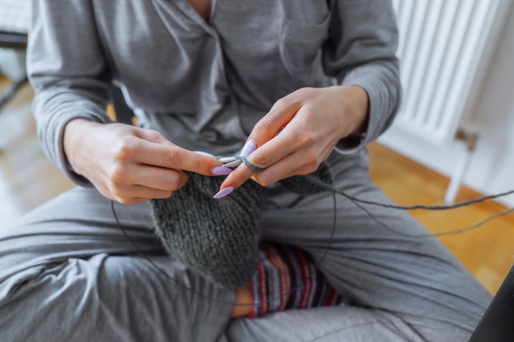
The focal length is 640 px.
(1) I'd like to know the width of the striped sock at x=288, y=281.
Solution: Approximately 3.5 inches.
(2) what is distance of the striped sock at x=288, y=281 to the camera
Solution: Approximately 26.2 inches.
